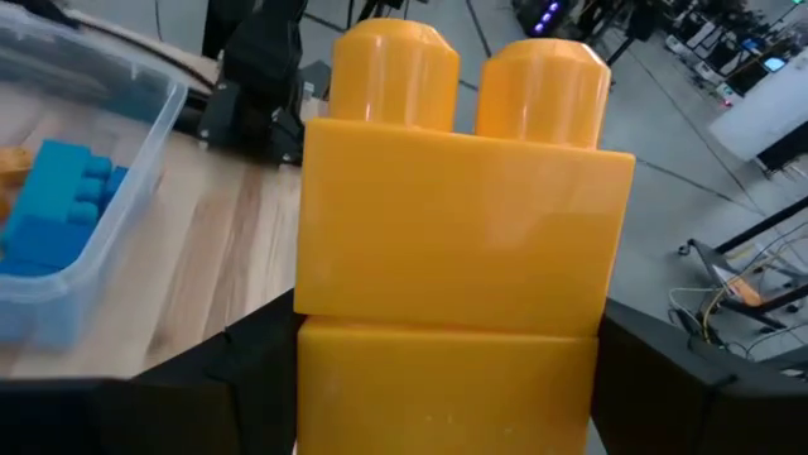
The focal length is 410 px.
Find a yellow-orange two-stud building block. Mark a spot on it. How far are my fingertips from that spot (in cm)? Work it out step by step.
Where the fingertips would meet: at (443, 299), depth ≈ 10.9 cm
Yellow-orange two-stud building block: at (461, 223), depth ≈ 8.1 cm
Ahead = object depth - fingertip depth = 8.1 - 10.9 = -2.8 cm
Right of the fingertips ≈ 0.1 cm
Down from the fingertips ≈ -2.0 cm
Straight-line distance = √(ahead² + right² + down²) = √((-2.8)² + 0.1² + (-2.0)²) = 3.4 cm
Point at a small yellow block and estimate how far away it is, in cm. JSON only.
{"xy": [20, 163], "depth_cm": 40.4}
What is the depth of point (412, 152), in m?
0.080
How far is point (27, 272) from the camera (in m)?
0.324
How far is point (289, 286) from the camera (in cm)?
48.0
